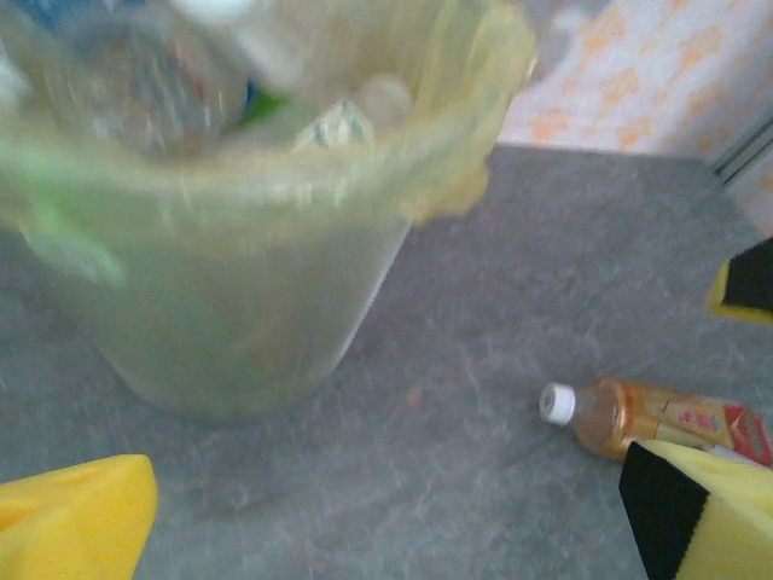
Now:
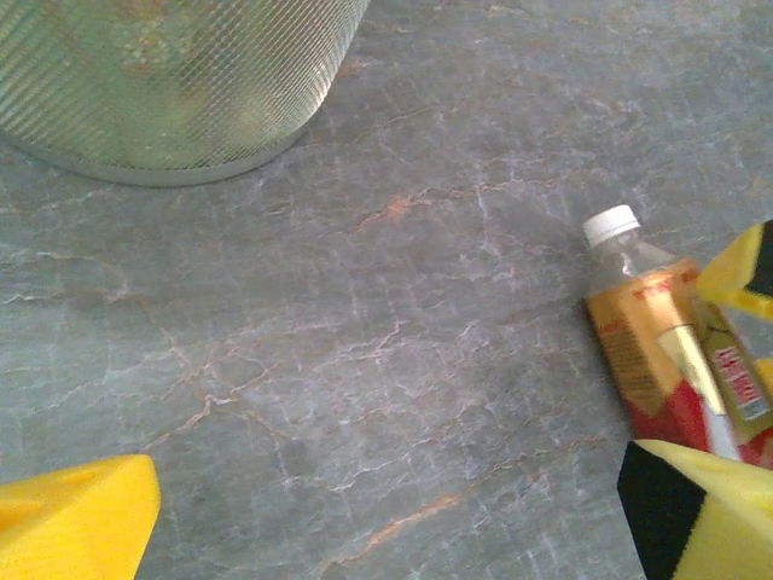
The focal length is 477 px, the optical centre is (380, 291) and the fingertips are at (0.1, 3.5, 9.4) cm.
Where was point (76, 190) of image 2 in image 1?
[206, 436]
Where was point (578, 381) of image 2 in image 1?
[573, 501]
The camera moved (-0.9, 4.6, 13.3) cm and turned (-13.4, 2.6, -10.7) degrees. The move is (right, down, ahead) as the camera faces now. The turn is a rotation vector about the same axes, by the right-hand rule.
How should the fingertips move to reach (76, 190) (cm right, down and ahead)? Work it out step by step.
In image 1: (206, 436)
Lens distortion: small
With the camera's turn undone = (206, 436) rotated by (13.4, -2.6, 10.7) degrees = (174, 287)
Shift in x = 174 − 76 = 98 px
Pixels from centre = 174 − 380 = -206 px
Depth = (focal length × move right − pixels from centre × move ahead) ÷ shift = (477 × (-0.9) − (-206) × 13.3) ÷ 98 = (-429.3 − (-2739.8)) ÷ 98 = 2310.5 ÷ 98 = 23.6 cm
Right of the camera ≈ -15.2 cm
Down from the camera ≈ -5.1 cm
Offset = (right, down, depth) − fingertips = (-15.2, -5.1, 23.6) − (0.1, 3.5, 9.4) = (-15.3, -8.6, 14.2) cm
Is that point where the fingertips would close? no
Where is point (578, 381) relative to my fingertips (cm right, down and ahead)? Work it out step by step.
In image 1: (573, 501)
Lens distortion: small
With the camera's turn undone = (573, 501) rotated by (13.4, -2.6, 10.7) degrees = (506, 403)
Shift in x = 506 − 578 = -72 px
Pixels from centre = 506 − 380 = 126 px
Depth = (focal length × move right − pixels from centre × move ahead) ÷ shift = (477 × (-0.9) − 126 × 13.3) ÷ (-72) = (-429.3 − 1675.8) ÷ (-72) = -2105.1 ÷ (-72) = 29.2 cm
Right of the camera ≈ 12.3 cm
Down from the camera ≈ 5.6 cm
Offset = (right, down, depth) − fingertips = (12.3, 5.6, 29.2) − (0.1, 3.5, 9.4) = (12.2, 2.1, 19.8) cm
Is that point where the fingertips would close? no
